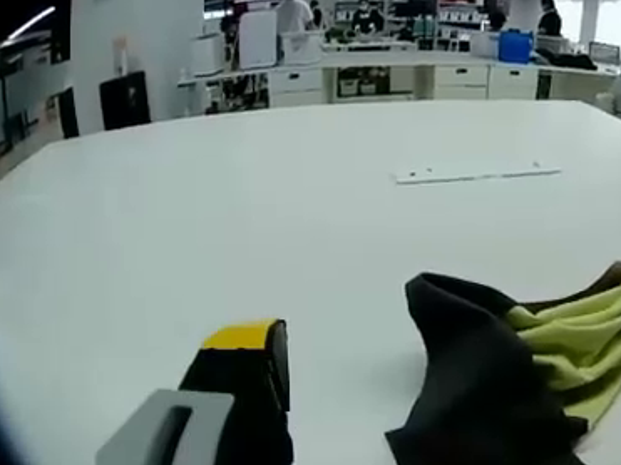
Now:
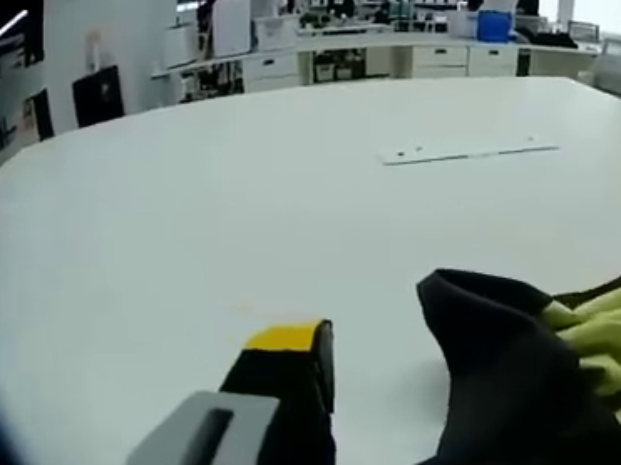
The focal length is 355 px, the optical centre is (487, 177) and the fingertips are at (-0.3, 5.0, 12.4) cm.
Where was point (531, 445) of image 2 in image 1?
[486, 422]
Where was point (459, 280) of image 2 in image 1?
[440, 282]
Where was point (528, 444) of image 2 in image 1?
[483, 420]
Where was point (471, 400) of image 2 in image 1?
[440, 382]
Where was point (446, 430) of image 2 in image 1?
[415, 406]
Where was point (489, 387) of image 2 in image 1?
[454, 369]
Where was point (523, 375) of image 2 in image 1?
[482, 362]
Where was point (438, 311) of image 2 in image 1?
[420, 306]
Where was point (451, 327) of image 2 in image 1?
[430, 319]
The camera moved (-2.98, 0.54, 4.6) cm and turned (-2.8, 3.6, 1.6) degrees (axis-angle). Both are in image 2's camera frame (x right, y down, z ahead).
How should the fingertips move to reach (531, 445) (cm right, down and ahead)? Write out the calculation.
In image 1: (486, 422)
Lens distortion: too large to triangulate
Depth ≈ 14.0 cm
Right of the camera ≈ 2.2 cm
Down from the camera ≈ 13.5 cm
Offset = (right, down, depth) − fingertips = (2.2, 13.5, 14.0) − (-0.3, 5.0, 12.4) = (2.5, 8.5, 1.6) cm
Is that point where the fingertips would close? no
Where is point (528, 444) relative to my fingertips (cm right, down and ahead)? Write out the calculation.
In image 1: (483, 420)
Lens distortion: too large to triangulate
Depth ≈ 14.0 cm
Right of the camera ≈ 2.1 cm
Down from the camera ≈ 13.4 cm
Offset = (right, down, depth) − fingertips = (2.1, 13.4, 14.0) − (-0.3, 5.0, 12.4) = (2.4, 8.4, 1.6) cm
Is that point where the fingertips would close? no
